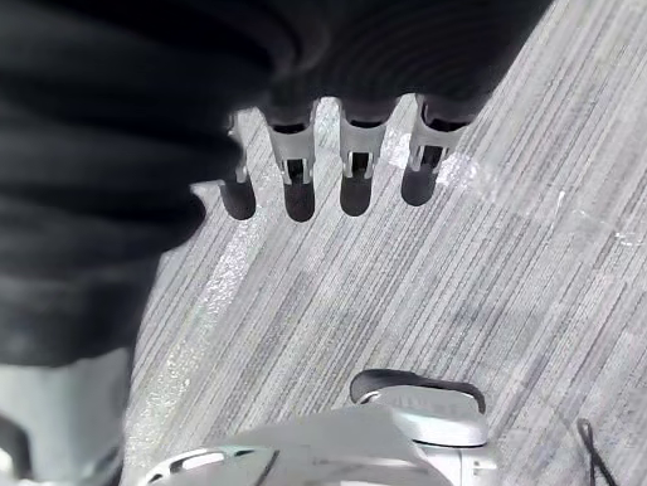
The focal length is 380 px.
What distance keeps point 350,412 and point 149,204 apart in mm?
268

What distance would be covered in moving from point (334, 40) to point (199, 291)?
561 mm

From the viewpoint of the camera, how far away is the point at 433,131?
0.132m

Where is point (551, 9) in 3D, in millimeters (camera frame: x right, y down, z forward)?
(331, -337, 611)

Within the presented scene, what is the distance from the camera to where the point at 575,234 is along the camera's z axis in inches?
21.98

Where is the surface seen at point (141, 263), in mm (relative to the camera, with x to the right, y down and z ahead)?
(-30, 3, 61)

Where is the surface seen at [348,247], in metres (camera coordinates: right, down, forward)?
(0.037, 0.007, 0.580)

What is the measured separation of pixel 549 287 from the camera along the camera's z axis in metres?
0.550

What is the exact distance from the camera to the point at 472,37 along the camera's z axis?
7.6cm

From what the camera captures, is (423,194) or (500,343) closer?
(423,194)

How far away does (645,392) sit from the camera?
1.706 ft

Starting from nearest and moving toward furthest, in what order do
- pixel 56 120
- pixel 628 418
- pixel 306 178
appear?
pixel 56 120 → pixel 306 178 → pixel 628 418

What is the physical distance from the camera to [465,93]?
96 mm

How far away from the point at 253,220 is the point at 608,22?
1.921 feet

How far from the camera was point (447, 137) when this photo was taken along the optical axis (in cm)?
13.6

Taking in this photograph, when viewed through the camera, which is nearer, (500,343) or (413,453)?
(413,453)

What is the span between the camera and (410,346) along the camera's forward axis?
21.48 inches

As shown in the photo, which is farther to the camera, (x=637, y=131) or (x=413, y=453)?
(x=637, y=131)

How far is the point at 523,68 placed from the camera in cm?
60.1

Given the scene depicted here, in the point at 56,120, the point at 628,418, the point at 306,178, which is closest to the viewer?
the point at 56,120

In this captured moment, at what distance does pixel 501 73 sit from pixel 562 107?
1.958ft

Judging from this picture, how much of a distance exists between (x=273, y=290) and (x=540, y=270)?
0.381 m

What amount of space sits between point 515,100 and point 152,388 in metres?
0.696
